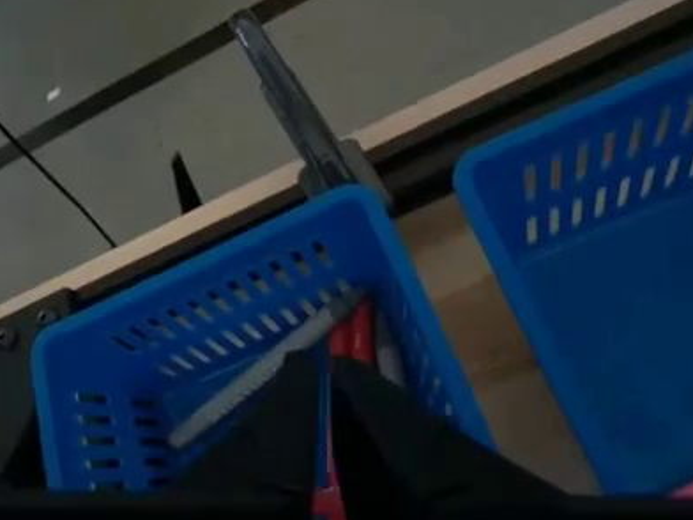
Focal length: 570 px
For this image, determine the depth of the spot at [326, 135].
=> about 181 mm
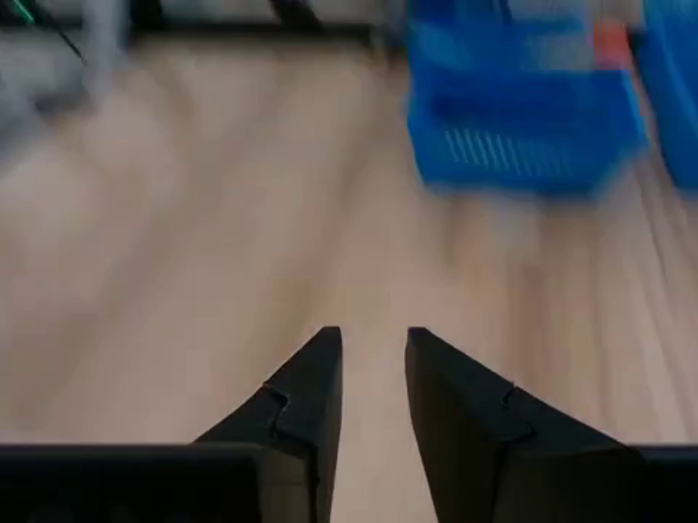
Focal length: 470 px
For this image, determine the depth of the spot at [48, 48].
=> about 592 mm
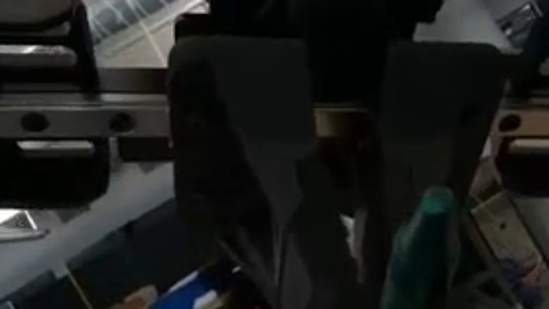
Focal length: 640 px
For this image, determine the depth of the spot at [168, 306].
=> about 4469 mm
